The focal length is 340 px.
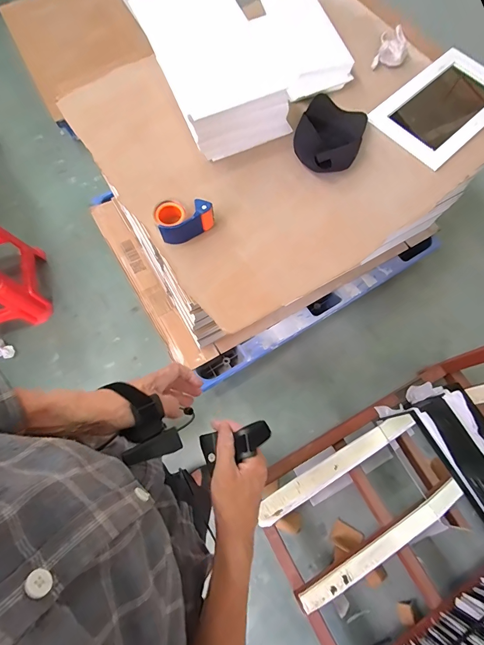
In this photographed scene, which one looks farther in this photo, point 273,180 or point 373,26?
point 373,26

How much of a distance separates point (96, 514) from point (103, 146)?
96.7 cm

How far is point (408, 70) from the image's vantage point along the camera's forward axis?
3.550 ft

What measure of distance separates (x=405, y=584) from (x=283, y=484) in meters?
0.635

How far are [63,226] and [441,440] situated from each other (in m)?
1.913

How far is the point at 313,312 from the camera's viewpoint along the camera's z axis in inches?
58.16

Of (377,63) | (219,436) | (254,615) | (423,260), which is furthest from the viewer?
(423,260)

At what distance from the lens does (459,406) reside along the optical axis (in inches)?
39.95

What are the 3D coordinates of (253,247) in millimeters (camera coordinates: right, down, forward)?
(30, -192, 866)

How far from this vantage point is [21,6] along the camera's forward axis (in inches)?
75.53

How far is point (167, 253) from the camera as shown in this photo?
0.853 m

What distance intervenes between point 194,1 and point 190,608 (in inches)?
53.67

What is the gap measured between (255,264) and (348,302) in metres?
0.700

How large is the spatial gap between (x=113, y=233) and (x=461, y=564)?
191.6 centimetres

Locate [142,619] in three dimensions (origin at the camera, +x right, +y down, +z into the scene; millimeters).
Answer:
(-75, 226, 257)

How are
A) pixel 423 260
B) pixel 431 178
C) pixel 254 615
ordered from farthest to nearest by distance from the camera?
pixel 423 260
pixel 254 615
pixel 431 178

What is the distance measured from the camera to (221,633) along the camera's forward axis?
332 mm

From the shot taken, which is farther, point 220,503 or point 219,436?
point 219,436

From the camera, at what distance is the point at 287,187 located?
3.121 feet

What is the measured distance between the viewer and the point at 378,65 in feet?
3.535

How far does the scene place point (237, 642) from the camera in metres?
0.333

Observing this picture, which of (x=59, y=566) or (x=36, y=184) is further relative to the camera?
(x=36, y=184)

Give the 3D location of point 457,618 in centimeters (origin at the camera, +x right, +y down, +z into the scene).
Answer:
(63.9, 87.5, 100.1)
